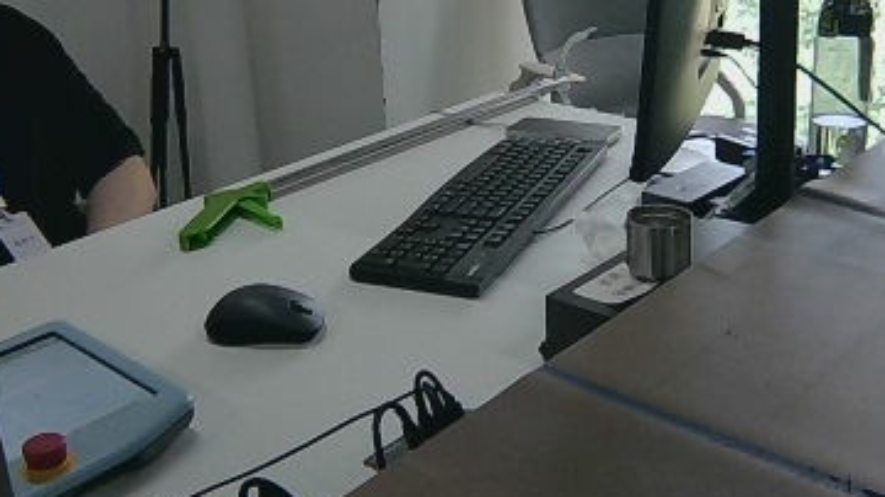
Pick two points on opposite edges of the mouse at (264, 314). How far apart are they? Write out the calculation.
Actual size ≈ 10.4 cm
Opposite edges: (207, 314), (323, 314)
Apparent size = 323 - 207 = 116 px
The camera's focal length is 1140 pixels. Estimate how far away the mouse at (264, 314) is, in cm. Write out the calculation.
Distance from the camera = focal length · actual size / apparent size = 1140 · 10.4 / 116 = 102.2 cm
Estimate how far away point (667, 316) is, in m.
0.857
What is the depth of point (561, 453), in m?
0.689
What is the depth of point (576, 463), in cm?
67.8
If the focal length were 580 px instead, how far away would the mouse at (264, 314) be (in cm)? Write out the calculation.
Distance from the camera = focal length · actual size / apparent size = 580 · 10.4 / 116 = 52.0 cm
